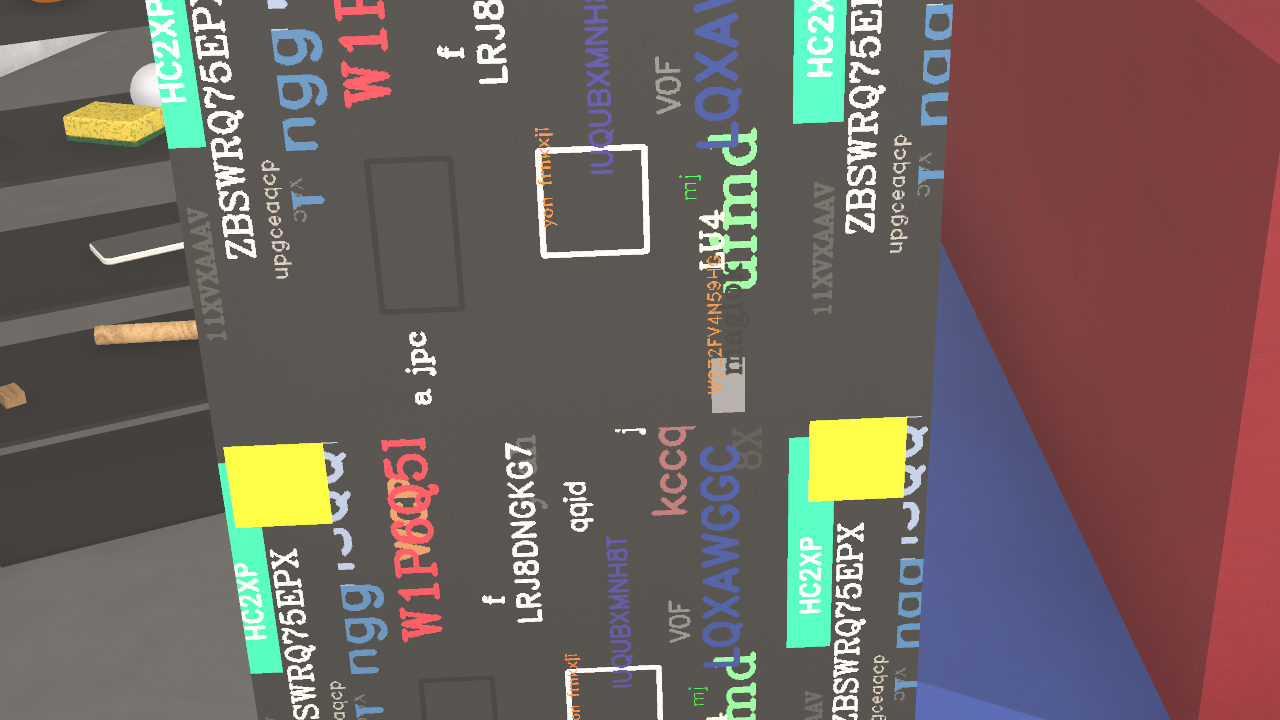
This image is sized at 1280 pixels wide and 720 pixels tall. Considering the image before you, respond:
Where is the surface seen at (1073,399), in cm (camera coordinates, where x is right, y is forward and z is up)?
(9.1, 35.4, -0.8)

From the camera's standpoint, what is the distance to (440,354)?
20.6cm

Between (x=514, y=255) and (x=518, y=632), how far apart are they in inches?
2.14

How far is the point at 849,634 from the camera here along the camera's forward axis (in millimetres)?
227

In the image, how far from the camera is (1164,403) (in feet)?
0.960

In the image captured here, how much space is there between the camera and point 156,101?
196.8cm

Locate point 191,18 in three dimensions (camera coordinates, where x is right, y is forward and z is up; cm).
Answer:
(-5.0, 18.7, 3.8)

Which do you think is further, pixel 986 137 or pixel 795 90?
pixel 986 137

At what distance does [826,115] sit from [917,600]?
0.227 ft

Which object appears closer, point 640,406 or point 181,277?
point 640,406

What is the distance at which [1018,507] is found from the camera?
1.185 ft

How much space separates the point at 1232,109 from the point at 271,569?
157mm

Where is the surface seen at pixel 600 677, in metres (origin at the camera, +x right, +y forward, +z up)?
(-0.005, 0.228, -0.043)

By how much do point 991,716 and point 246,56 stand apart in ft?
0.592

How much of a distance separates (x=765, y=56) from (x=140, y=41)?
4.247 m

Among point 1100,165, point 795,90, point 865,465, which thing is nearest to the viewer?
point 795,90

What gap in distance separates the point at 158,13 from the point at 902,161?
8.7 cm

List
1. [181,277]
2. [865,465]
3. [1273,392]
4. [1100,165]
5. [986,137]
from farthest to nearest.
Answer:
[181,277] → [986,137] → [1100,165] → [1273,392] → [865,465]

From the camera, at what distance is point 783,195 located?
0.652 feet

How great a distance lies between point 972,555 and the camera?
34.5 cm

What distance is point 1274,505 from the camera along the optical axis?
0.262 metres

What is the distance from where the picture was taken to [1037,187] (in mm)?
379
